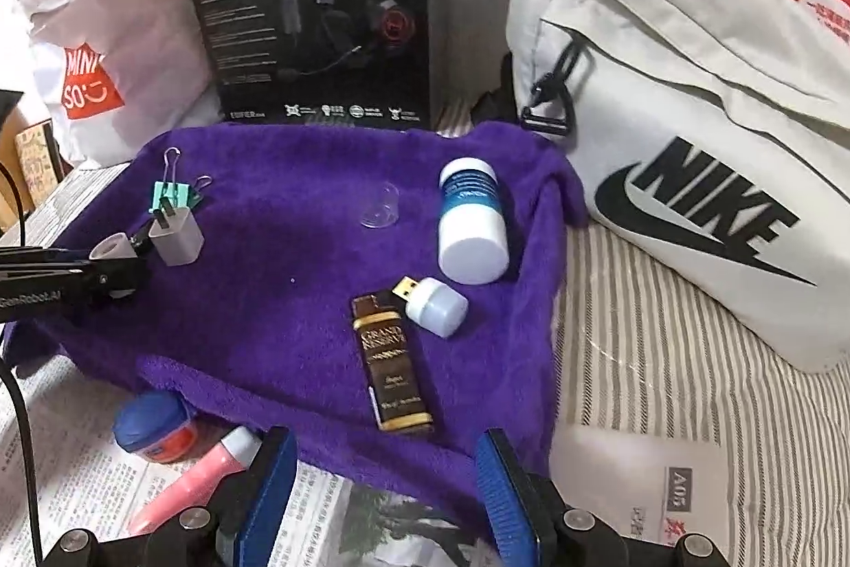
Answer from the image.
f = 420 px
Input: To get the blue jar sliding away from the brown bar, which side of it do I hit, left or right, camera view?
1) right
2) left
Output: 1
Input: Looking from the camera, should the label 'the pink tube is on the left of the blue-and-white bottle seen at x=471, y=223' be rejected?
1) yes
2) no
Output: 2
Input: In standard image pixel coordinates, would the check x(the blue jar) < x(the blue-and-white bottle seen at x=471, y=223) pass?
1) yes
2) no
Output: 1
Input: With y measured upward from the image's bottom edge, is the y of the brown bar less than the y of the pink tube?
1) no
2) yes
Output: 1
